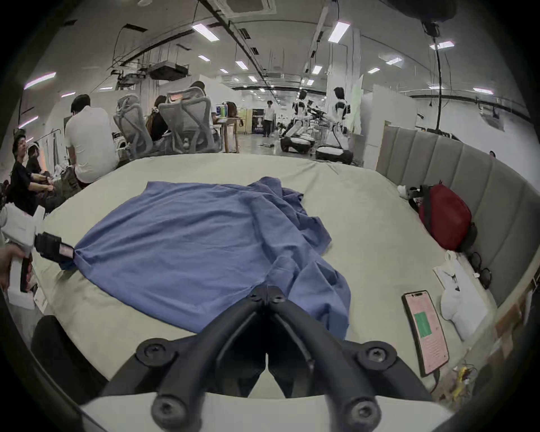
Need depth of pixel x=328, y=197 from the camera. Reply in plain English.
Pixel x=328, y=197 has a depth from the camera of 0.512 metres.

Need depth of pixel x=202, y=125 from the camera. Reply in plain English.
Pixel x=202, y=125 has a depth from the camera of 1.224 metres.

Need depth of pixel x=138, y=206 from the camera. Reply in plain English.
Pixel x=138, y=206 has a depth from the camera of 0.393 metres.

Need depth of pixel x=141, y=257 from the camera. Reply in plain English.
Pixel x=141, y=257 has a depth from the camera of 0.237 metres.

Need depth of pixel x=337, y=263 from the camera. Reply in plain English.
Pixel x=337, y=263 has a depth from the camera of 0.274 metres.

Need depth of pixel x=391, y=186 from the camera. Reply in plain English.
Pixel x=391, y=186 has a depth from the camera of 0.692 metres.

